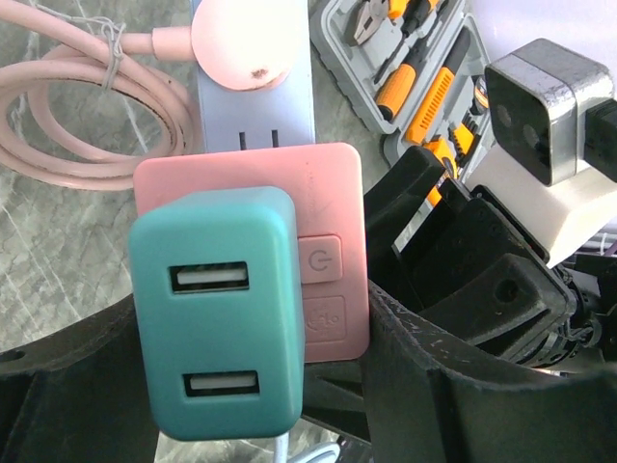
What distance is the pink socket cube at (332, 182) from the camera at? Tell me briefly.
=> Approximately 104mm.
What distance is the teal two-port USB charger at (216, 313) from the camera at? Tell me briefly.
=> Approximately 78mm.
What distance is the grey-blue power strip at (254, 112) from the camera at? Tell me briefly.
=> Approximately 131mm.
What distance is pixel (17, 250) from the camera at? Tell me briefly.
=> Approximately 202mm.
